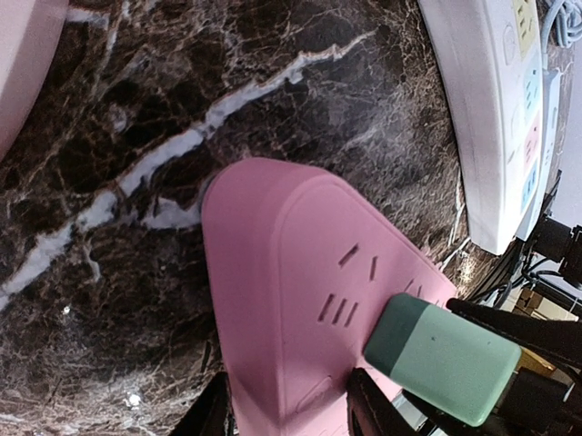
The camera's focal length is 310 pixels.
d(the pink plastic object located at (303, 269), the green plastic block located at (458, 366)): 5.2 centimeters.
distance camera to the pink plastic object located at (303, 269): 6.5 centimeters.
